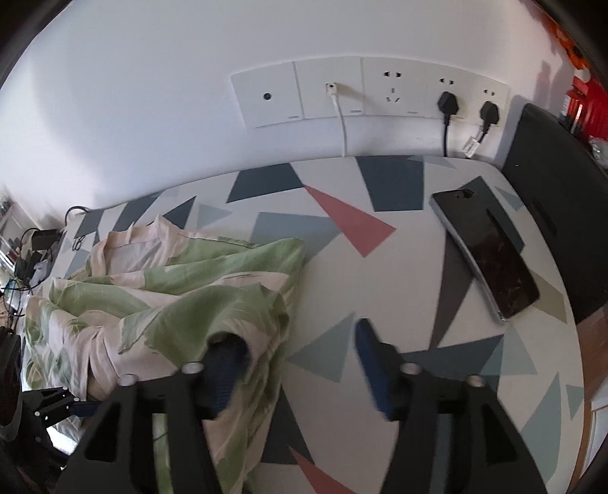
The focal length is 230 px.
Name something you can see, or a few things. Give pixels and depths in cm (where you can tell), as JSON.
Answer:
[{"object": "triangle-patterned cover", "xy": [380, 274], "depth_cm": 20.6}, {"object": "dark phone", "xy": [486, 251], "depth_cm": 18.5}, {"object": "black box", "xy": [550, 212]}, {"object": "shirt", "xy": [171, 296]}]

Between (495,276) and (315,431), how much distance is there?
0.212 meters

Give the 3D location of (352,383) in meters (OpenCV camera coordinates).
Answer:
(0.039, 0.092, 0.159)

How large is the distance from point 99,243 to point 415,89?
524 mm

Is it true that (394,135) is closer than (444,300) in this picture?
No

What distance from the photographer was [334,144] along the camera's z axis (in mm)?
309

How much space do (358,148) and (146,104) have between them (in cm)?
33.2

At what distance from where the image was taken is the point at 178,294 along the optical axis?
0.707ft

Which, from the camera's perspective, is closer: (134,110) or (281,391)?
(281,391)

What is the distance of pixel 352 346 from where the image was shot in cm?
17.5

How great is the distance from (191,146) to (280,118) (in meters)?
0.146

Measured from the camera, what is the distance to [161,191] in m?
0.357

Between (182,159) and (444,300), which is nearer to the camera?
(444,300)

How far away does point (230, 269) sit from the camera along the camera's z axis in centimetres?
21.6

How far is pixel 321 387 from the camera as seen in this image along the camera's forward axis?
0.530 ft

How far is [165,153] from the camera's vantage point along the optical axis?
1.019ft

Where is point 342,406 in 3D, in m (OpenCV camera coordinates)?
(0.031, 0.107, 0.151)

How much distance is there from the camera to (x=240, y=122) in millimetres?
280
